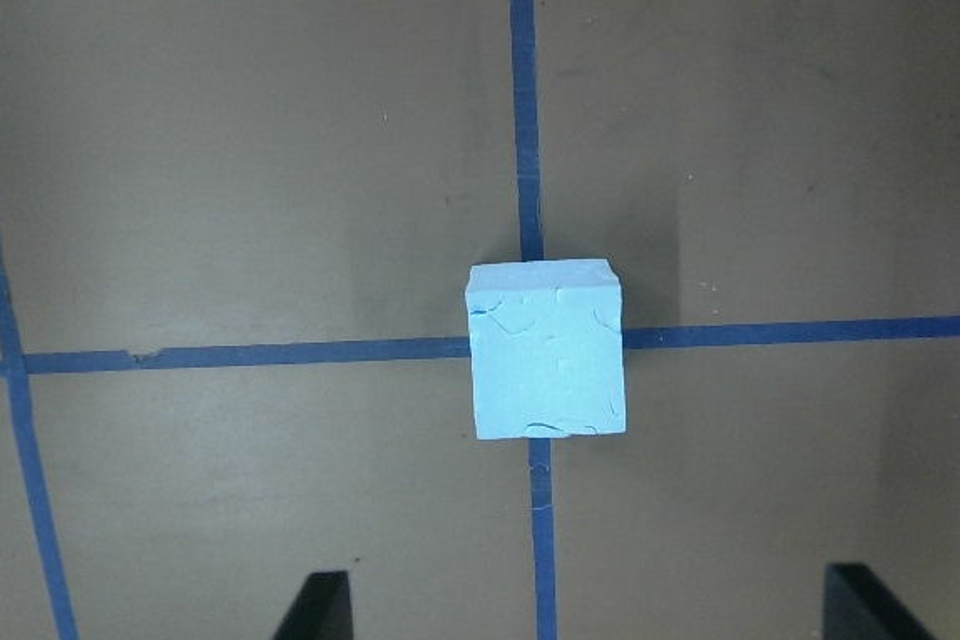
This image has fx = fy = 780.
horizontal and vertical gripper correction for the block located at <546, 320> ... 0.4 cm left, 3.6 cm up
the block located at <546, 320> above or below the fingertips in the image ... above
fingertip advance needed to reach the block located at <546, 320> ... 14.1 cm
